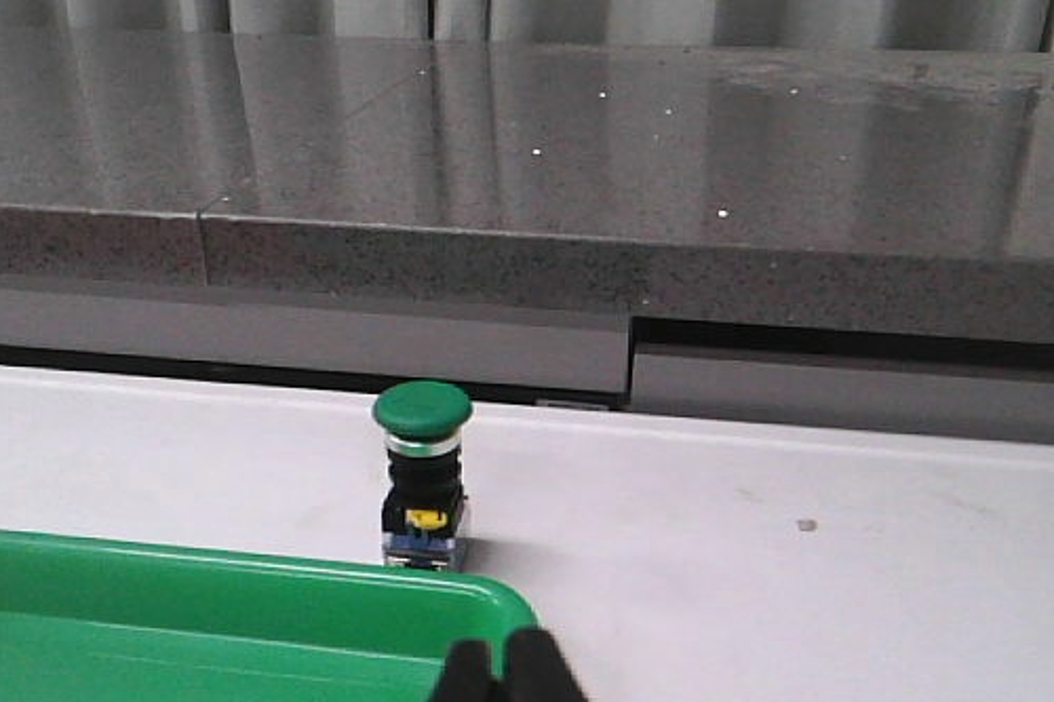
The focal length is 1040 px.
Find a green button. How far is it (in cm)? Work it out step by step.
Pixel: (420, 412)
Edge pixels: (374, 410), (471, 410)
Size in the image = 471 - 374 = 97 px
Physical size ≈ 3.7 cm
Depth = focal length * physical size / size in the image = 1040 * 3.7 / 97 = 39.7 cm
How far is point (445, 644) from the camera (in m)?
0.380
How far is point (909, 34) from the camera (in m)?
1.001
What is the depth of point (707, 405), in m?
0.551
